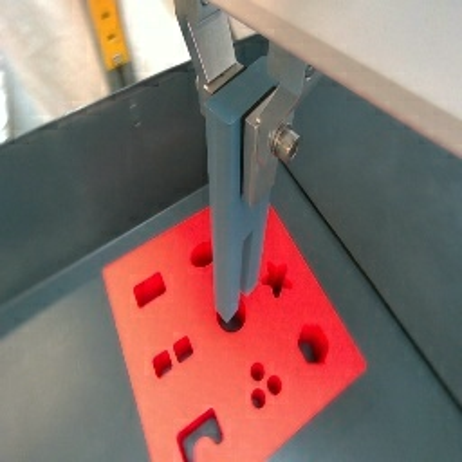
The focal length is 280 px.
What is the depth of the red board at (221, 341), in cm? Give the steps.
Real size ~ 22.7 cm
Opposite edges: (134, 393), (318, 285)
Size in the image = sqrt((318 - 134)**2 + (393 - 285)**2) = 213 px
Depth = focal length * real size / size in the image = 280 * 22.7 / 213 = 29.8 cm
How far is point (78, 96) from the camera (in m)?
0.442
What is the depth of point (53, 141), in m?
0.329
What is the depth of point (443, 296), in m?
0.338
